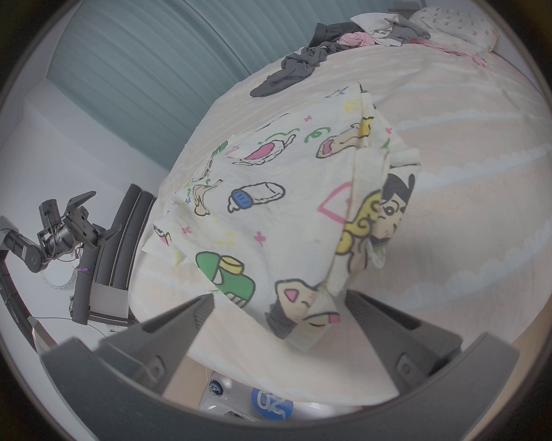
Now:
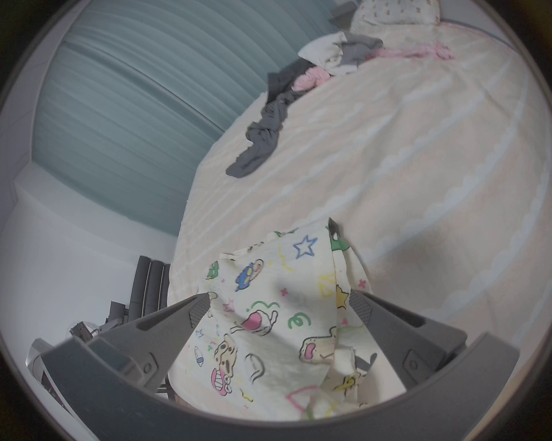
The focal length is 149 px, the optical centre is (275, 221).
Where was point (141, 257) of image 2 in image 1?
[132, 186]
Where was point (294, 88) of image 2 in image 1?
[339, 41]
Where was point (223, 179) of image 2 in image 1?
[245, 100]
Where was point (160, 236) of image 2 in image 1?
[156, 169]
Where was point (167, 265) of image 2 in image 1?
[157, 199]
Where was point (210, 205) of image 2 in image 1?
[225, 120]
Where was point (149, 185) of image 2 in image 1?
[158, 113]
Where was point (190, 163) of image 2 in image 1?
[206, 99]
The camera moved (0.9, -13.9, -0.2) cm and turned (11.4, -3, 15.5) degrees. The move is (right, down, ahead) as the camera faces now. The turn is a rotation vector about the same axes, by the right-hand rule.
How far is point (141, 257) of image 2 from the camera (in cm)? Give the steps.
In image 1: (132, 186)
Lens distortion: too large to triangulate
Depth ≈ 144.2 cm
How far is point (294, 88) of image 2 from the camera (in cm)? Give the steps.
In image 1: (339, 41)
Lens distortion: too large to triangulate
Depth ≈ 37.6 cm
